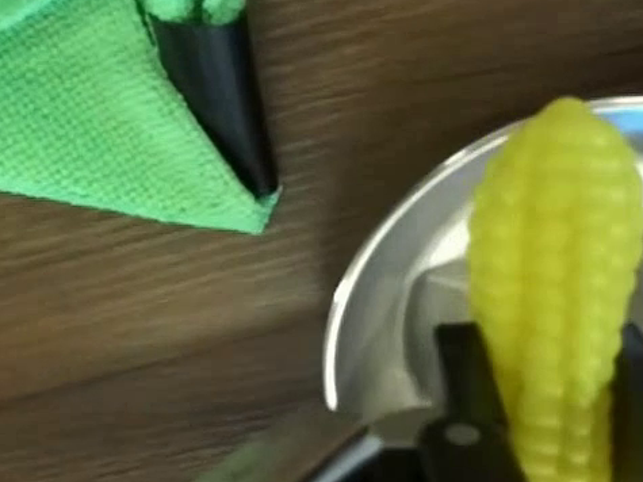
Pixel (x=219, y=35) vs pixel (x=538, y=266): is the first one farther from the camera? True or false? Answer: true
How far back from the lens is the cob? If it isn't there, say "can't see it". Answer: 6.0 in
